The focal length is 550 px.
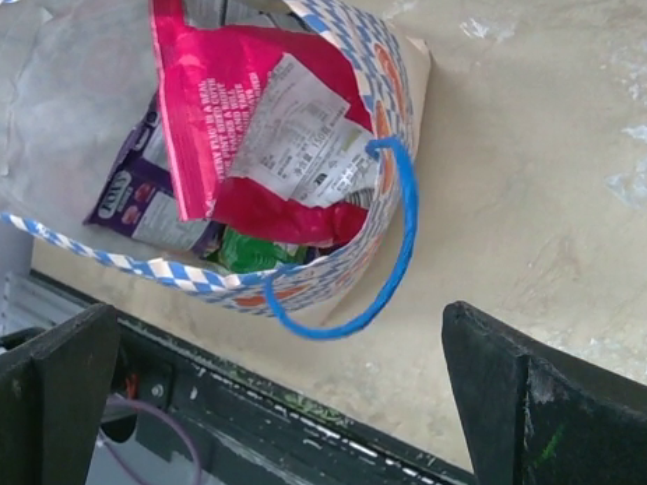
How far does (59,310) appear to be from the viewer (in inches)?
29.90

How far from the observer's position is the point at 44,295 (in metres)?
0.780

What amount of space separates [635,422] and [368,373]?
446 millimetres

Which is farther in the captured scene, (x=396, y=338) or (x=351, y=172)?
(x=396, y=338)

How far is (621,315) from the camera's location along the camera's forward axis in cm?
40.2

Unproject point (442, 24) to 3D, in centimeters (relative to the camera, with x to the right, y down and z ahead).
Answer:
(10.0, -18.4, 47.4)

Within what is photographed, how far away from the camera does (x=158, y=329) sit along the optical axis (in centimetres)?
65.7

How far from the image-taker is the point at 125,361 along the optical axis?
65.9 cm

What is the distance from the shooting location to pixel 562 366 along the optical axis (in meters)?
0.099

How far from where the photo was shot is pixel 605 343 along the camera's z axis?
406mm

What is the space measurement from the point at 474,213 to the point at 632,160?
0.379 feet

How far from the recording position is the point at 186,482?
0.617 m

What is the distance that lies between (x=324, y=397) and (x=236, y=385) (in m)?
0.112

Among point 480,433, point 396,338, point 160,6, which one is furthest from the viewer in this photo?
point 396,338

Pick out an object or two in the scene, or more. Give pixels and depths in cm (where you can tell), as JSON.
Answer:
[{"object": "green packet", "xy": [255, 246]}, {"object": "purple packet", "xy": [129, 203], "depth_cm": 44.6}]

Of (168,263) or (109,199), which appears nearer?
(168,263)

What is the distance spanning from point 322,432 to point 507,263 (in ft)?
0.781

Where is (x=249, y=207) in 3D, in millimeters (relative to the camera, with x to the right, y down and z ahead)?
(-47, -22, 343)
